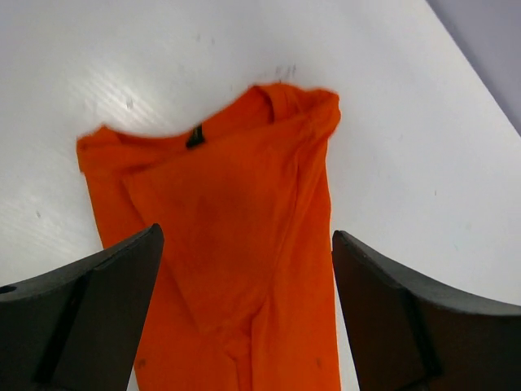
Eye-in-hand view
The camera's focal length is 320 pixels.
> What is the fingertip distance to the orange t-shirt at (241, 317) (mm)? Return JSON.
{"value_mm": 207}
